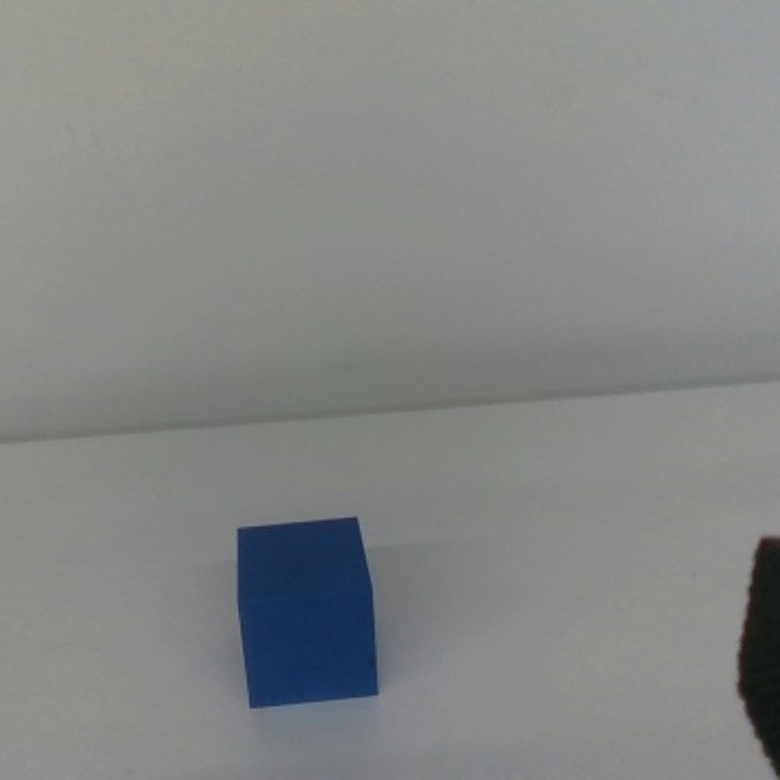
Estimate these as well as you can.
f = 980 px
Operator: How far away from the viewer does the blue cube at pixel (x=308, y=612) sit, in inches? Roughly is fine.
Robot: 14
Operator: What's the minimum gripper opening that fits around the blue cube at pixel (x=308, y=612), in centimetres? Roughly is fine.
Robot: 5
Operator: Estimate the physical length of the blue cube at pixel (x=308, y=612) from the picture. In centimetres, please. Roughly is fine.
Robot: 7
